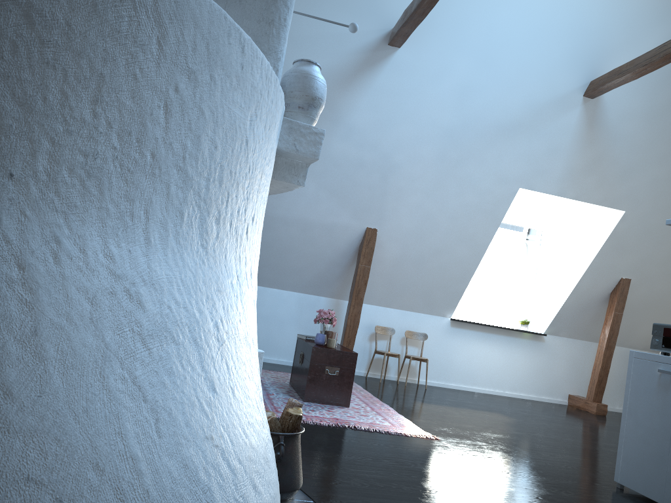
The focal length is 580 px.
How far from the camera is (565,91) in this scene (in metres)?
6.13

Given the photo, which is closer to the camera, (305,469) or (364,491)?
(364,491)

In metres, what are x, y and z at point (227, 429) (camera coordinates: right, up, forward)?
(-0.23, -0.38, 1.23)

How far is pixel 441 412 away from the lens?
579 centimetres

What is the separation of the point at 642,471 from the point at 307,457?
2.14m

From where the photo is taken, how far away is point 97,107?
1.16 m

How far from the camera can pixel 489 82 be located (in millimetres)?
6023

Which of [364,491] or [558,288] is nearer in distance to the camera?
[364,491]

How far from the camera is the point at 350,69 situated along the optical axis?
586cm

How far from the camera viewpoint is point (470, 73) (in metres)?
5.96

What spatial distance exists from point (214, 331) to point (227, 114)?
571 millimetres

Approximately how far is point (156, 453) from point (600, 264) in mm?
7607

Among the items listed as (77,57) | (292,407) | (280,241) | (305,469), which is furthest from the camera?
(280,241)

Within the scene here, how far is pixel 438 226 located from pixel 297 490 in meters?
4.91

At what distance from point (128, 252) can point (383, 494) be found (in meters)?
2.22

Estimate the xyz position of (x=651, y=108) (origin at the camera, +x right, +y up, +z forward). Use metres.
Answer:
(3.43, 1.55, 6.30)

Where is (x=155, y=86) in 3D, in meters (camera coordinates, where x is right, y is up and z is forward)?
(-0.40, 0.36, 1.28)

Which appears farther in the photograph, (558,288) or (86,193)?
(558,288)

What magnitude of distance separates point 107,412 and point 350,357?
4.34 m

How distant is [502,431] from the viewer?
5287 millimetres

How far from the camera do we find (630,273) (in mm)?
7738

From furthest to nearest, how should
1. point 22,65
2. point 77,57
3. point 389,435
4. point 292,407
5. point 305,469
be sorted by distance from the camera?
point 389,435 > point 305,469 > point 292,407 > point 77,57 > point 22,65

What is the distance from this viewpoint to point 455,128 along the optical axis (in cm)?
632
